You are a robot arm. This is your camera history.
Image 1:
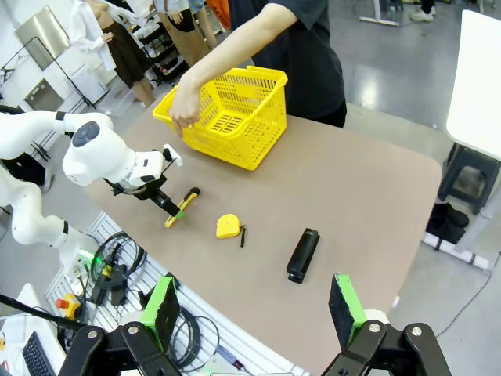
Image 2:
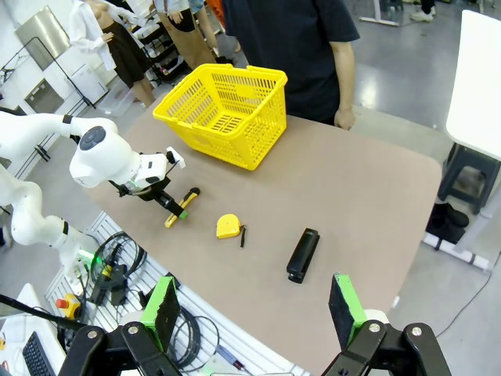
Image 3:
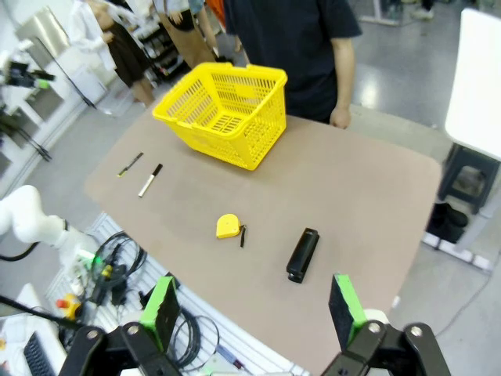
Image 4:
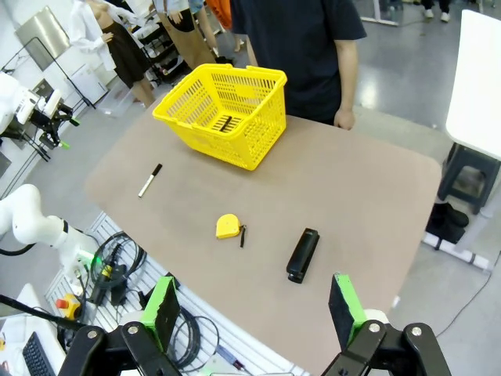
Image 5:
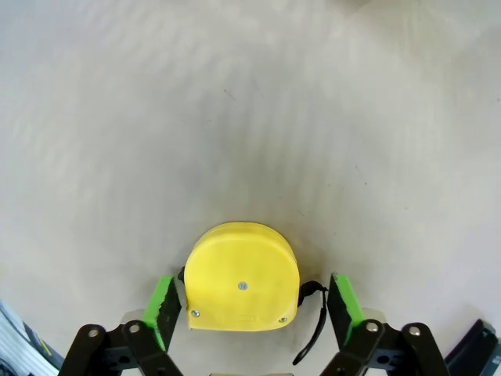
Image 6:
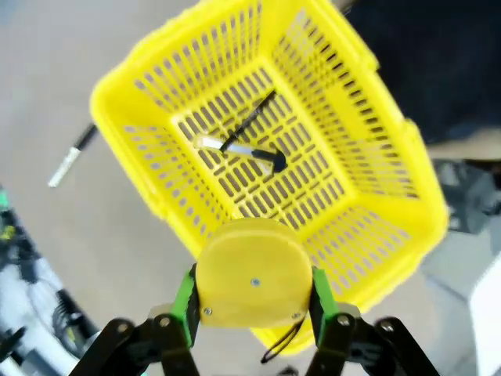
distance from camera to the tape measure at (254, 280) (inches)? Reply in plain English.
About 4.8 inches from the camera.

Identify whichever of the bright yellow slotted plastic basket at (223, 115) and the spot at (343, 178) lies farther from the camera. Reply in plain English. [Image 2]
That would be the bright yellow slotted plastic basket at (223, 115).

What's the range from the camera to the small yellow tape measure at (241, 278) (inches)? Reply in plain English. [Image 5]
The camera is 5.2 inches from the small yellow tape measure at (241, 278).

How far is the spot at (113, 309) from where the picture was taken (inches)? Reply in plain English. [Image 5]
The depth is 6.5 inches.

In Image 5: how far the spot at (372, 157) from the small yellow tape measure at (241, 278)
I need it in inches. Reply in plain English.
Around 3.6 inches, point to point.

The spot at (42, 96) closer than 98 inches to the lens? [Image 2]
nope

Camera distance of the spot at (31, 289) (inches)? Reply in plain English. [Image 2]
The depth is 38.3 inches.

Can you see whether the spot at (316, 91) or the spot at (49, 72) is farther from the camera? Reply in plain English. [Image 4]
The spot at (49, 72) is the more distant one.

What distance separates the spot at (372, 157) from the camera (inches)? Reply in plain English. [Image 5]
5.5 inches.

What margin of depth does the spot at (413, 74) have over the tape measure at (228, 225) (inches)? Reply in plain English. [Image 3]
55.2 inches more distance.

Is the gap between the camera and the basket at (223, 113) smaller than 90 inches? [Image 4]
yep

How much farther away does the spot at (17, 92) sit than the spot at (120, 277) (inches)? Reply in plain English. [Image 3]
81.7 inches.

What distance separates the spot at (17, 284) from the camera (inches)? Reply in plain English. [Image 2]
I'd say 88.6 inches.

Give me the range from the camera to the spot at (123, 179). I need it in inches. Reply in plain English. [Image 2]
Somewhere near 23.7 inches.

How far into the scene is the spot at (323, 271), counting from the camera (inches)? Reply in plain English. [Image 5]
That's 6.1 inches.

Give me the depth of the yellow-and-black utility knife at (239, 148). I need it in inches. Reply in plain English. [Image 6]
Somewhere near 16.6 inches.

